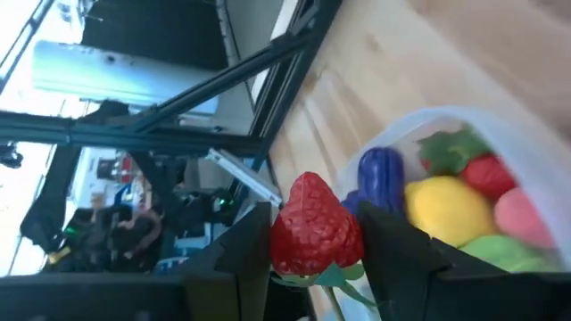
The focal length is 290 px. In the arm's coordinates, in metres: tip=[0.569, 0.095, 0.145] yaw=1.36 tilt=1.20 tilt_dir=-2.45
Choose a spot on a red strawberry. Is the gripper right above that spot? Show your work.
Red strawberry: at (316, 240)
Where the gripper would land: (314, 211)
Gap right in the image ≈ 0.013 m
Gap up in the image ≈ -0.010 m
Image right, in the arm's axes = (cos(yaw), sin(yaw)) = (cos(1.36), sin(1.36)) = (0.209, 0.978)
Image up, in the arm's axes = (-sin(yaw), cos(yaw)) = (-0.978, 0.209)
Move = gap right × image right + gap up × image up = 0.013 × (0.209, 0.978) + (-0.010) × (-0.978, 0.209) = (0.012, 0.011) m
Target = tip + move = (0.569, 0.095) + (0.012, 0.011) = (0.581, 0.106) m
Distance to move = √(0.012² + 0.011²) = 0.016 m
Lined up (within 0.02 m)? 0.016 < 0.02, so yes
